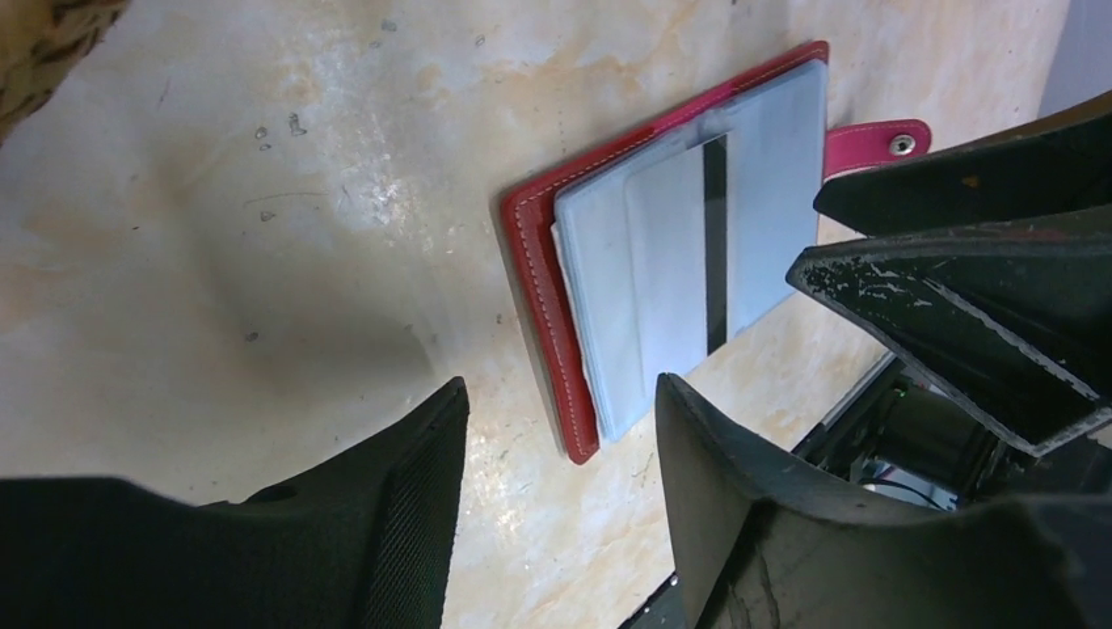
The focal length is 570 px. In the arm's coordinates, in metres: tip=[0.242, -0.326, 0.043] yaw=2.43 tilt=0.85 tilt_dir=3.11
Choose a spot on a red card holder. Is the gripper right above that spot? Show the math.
Red card holder: at (863, 144)
Where the gripper would land: (502, 353)
Gap right in the picture: about 0.190 m
Gap up in the picture: about 0.050 m
Picture right, in the arm's axes = (cos(yaw), sin(yaw)) = (cos(2.43), sin(2.43)) = (-0.757, 0.653)
Picture up, in the arm's axes = (-sin(yaw), cos(yaw)) = (-0.653, -0.757)
Move = gap right * picture right + gap up * picture up = 0.190 * (-0.757, 0.653) + 0.050 * (-0.653, -0.757) = (-0.176, 0.086) m
Goal = tip + move = (0.242, -0.326) + (-0.176, 0.086) = (0.066, -0.240) m
Length of the move = sqrt((-0.176)^2 + 0.086^2) = 0.196 m
Lined up (within 0.02 m)? 0.196 >= 0.02, so no
